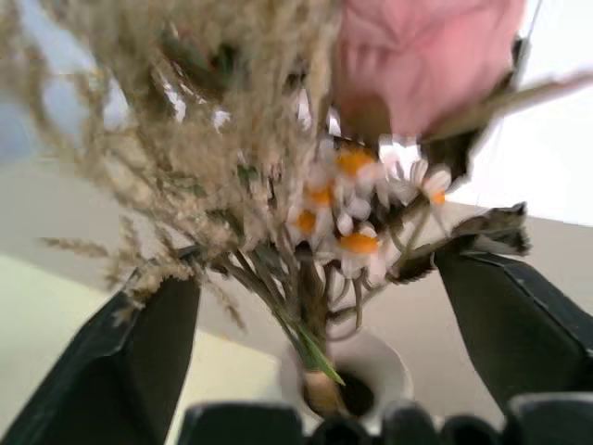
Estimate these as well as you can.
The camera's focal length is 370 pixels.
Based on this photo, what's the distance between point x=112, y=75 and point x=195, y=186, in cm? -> My estimate is 2.5 centimeters.
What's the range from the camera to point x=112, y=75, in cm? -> Its depth is about 6.5 centimeters.
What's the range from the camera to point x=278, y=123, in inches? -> It's 3.0 inches away.
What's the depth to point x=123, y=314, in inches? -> Its depth is about 2.6 inches.
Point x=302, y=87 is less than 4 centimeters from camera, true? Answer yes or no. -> no
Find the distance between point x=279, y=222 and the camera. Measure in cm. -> Roughly 8.6 centimeters from the viewpoint.
